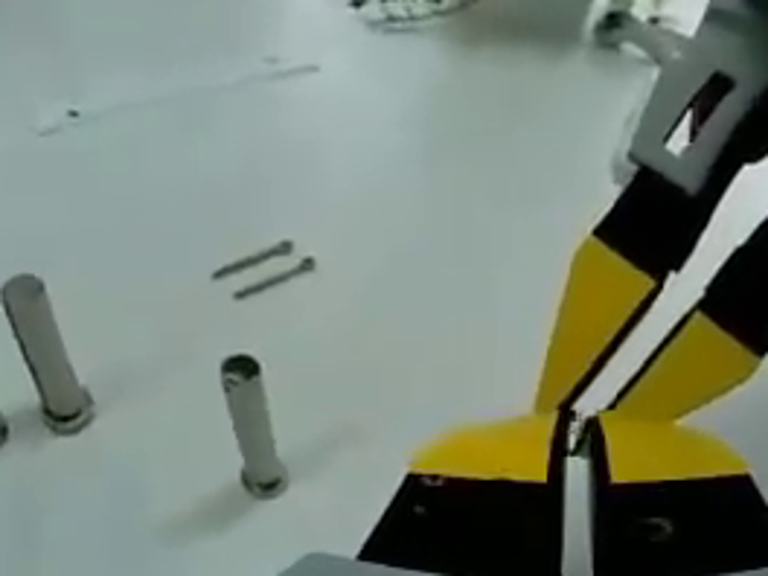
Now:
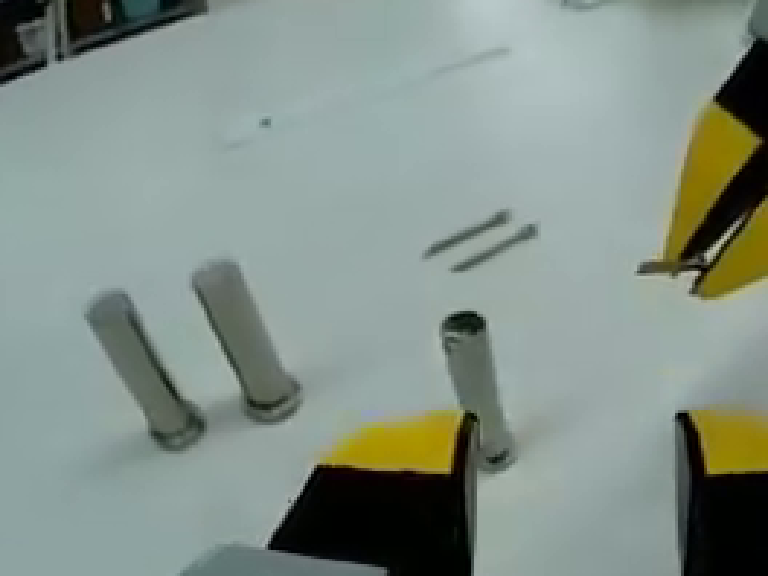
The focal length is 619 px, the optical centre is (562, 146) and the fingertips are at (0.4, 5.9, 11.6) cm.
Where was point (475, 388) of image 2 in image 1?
[249, 425]
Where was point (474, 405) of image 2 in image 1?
[249, 439]
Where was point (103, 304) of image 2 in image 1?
out of view
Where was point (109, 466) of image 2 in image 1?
out of view
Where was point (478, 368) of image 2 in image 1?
[252, 408]
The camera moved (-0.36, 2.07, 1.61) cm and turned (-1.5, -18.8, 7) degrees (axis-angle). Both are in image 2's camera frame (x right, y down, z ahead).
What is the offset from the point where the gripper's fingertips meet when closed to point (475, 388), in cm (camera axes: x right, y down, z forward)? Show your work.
Same point in image 1: (249, 425)
Lens distortion: too large to triangulate
Estimated depth ≈ 17.3 cm
Right of the camera ≈ -2.6 cm
Down from the camera ≈ 7.2 cm
Offset = (right, down, depth) - fingertips = (-2.6, 7.2, 17.3) - (0.4, 5.9, 11.6) = (-3.0, 1.3, 5.7) cm
If I closed now, would that point be between the fingertips? no
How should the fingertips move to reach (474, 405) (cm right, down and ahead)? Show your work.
Same point in image 1: (249, 439)
Lens distortion: too large to triangulate
Estimated depth ≈ 17.7 cm
Right of the camera ≈ -2.7 cm
Down from the camera ≈ 8.0 cm
Offset = (right, down, depth) - fingertips = (-2.7, 8.0, 17.7) - (0.4, 5.9, 11.6) = (-3.1, 2.1, 6.1) cm
If I closed now, would that point be between the fingertips? no
